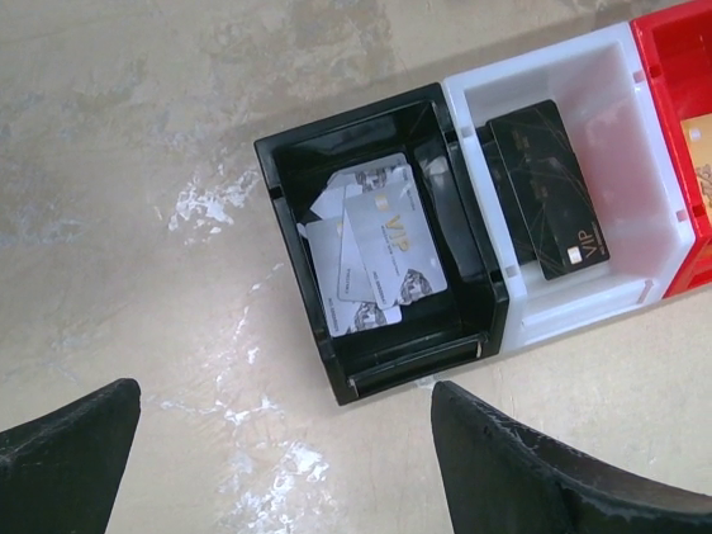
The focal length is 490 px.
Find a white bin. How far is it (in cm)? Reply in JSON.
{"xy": [592, 75], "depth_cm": 32.4}
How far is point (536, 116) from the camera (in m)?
0.362
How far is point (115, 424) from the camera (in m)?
0.129
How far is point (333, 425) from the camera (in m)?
0.378
